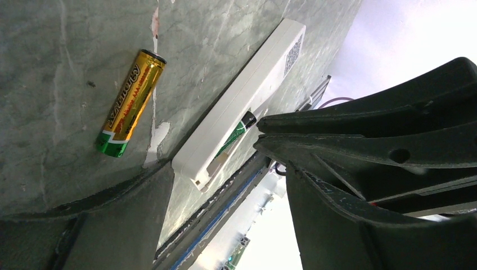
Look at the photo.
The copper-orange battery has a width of 1.0 centimetres.
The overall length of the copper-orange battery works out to 4.2 centimetres.
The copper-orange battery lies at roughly 8.9 centimetres from the camera.
